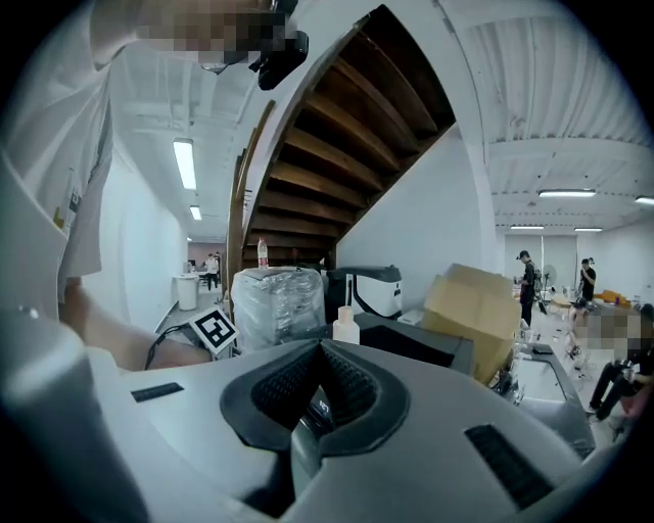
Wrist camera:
Operator: Tell me the distance between the camera and the point at (412, 285).
(A) 324 centimetres
(B) 702 centimetres
(C) 149 centimetres
(D) 69 centimetres
Robot: C
Operator: Are the camera and the point at (405, 216) more than 60 centimetres apart?
(A) Yes
(B) No
Robot: A
Operator: nearer the camera? the point at (451, 353) or the point at (427, 336)
(A) the point at (427, 336)
(B) the point at (451, 353)
Robot: B
Operator: Estimate how far from the lens the point at (318, 252) is.
(A) 229 centimetres
(B) 483 centimetres
(C) 158 centimetres
(D) 333 centimetres
Robot: A
Operator: Which is closer to the camera if you compare the point at (327, 257) and the point at (211, 250)?
(A) the point at (327, 257)
(B) the point at (211, 250)
Robot: A
Operator: Can you estimate how far the point at (412, 285) is from the point at (318, 252)?
(A) 135 centimetres
(B) 62 centimetres
(C) 293 centimetres
(D) 636 centimetres
Robot: A
Operator: What's the as-the-crow-flies distance from the point at (327, 257) to the point at (451, 353)?
(A) 205 centimetres
(B) 94 centimetres
Robot: A
